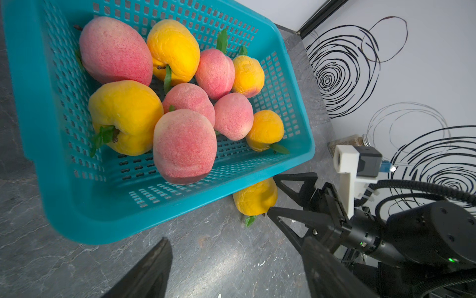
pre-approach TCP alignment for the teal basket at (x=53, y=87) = Left by 13cm, up by 7cm
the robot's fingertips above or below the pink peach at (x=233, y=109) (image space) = Below
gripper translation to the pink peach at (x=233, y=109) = Left by 0cm, up by 2cm, forward by 20cm
